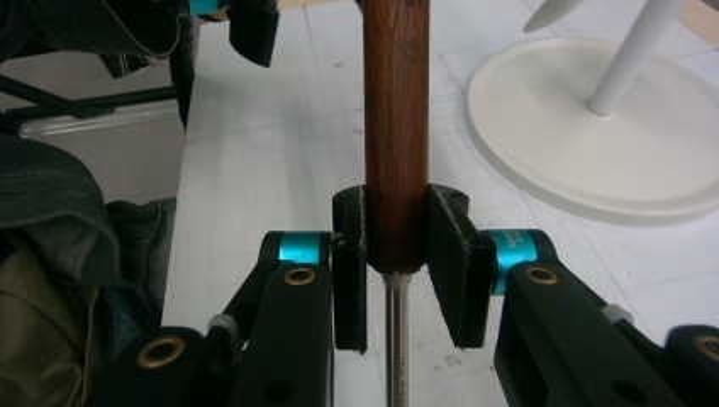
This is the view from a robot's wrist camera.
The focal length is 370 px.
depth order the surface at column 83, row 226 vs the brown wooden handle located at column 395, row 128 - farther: the surface at column 83, row 226
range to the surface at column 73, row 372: 24 centimetres
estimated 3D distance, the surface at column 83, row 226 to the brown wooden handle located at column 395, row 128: 29 centimetres
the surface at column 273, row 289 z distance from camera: 6 centimetres
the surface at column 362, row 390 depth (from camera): 19 centimetres
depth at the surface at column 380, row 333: 21 centimetres
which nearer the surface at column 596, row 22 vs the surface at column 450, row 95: the surface at column 450, row 95
